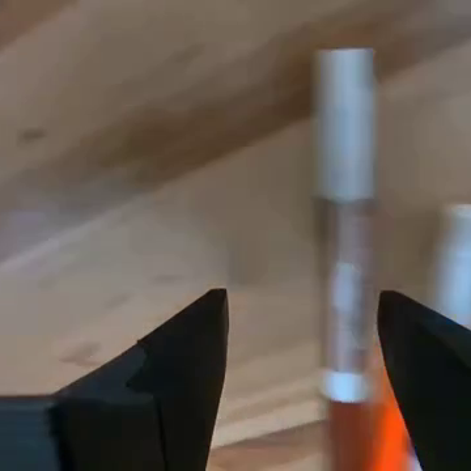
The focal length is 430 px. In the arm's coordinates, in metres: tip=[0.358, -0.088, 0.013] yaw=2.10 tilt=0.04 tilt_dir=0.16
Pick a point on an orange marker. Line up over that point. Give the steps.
Orange marker: pixel (347, 280)
Going straight down, the gripper lands at: (308, 296)
Gap right in the image ≈ 0.010 m
Gap up in the image ≈ 0.006 m
Image right, in the arm's axes = (cos(yaw), sin(yaw)) = (cos(2.10), sin(2.10)) = (-0.505, 0.863)
Image up, in the arm's axes = (-sin(yaw), cos(yaw)) = (-0.863, -0.505)
Move = gap right · image right + gap up · image up = 0.010 · (-0.505, 0.863) + 0.006 · (-0.863, -0.505) = (-0.010, 0.006) m
New position = tip + move = (0.358, -0.088) + (-0.010, 0.006) = (0.348, -0.082) m
Distance to move = √((-0.010)² + 0.006²) = 0.012 m
Lined up before moving (within 0.02 m)? 0.012 < 0.02, so yes
